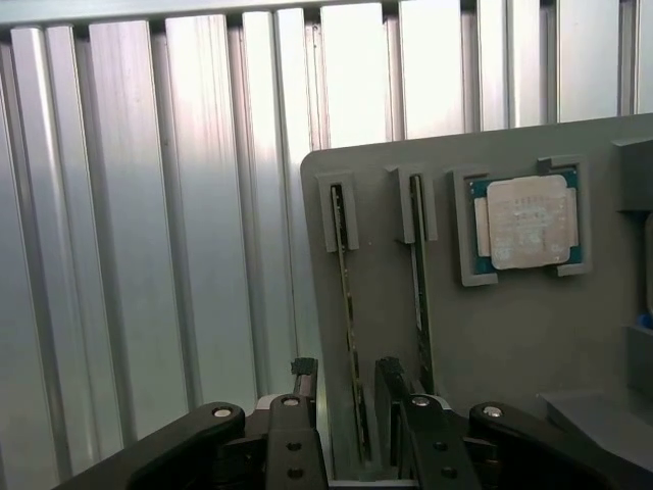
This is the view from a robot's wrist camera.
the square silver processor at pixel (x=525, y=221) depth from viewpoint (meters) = 0.190
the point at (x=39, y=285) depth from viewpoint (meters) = 0.220
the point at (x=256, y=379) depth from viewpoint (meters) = 0.224
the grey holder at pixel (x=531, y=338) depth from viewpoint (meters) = 0.210
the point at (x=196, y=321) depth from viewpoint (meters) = 0.221
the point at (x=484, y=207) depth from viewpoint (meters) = 0.191
